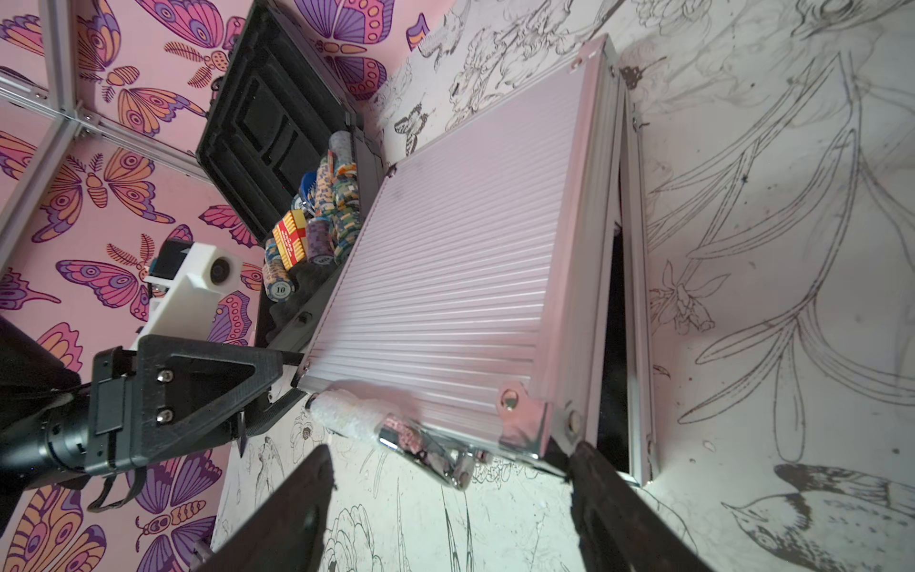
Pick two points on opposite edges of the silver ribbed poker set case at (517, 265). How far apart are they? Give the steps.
Actual span: about 22.0 cm
Edge pixels: (341, 275), (644, 258)
Apparent span = sqrt((644 - 341)^2 + (275 - 258)^2) = 303 px
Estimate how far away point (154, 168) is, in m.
0.727
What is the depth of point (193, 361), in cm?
19.9
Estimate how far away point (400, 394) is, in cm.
15.7
